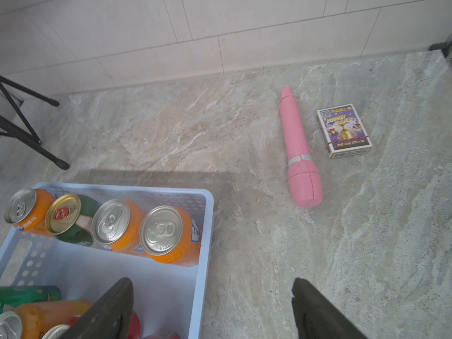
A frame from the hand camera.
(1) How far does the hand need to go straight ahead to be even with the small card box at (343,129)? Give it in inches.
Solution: 10.5 in
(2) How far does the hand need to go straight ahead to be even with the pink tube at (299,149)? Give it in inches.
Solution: 9.2 in
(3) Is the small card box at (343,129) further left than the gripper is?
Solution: no
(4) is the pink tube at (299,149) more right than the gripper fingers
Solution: yes
